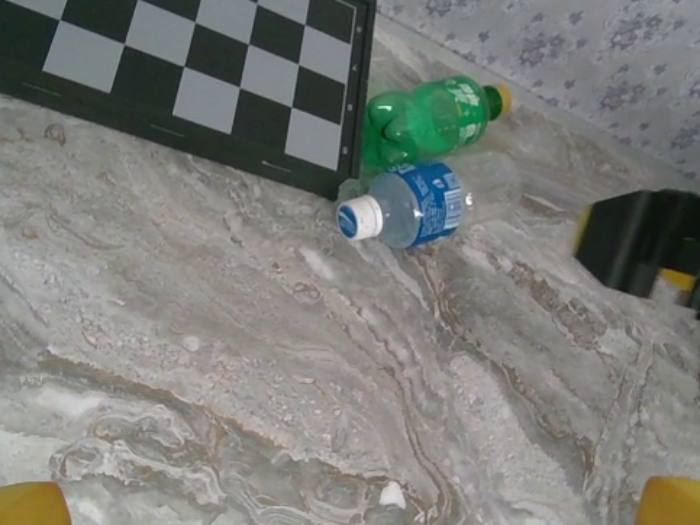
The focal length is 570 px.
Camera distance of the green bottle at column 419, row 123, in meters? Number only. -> 0.450
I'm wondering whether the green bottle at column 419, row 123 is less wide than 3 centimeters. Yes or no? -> No
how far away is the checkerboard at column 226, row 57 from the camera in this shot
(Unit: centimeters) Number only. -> 40.5
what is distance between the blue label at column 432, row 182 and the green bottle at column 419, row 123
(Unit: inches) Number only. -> 2.3
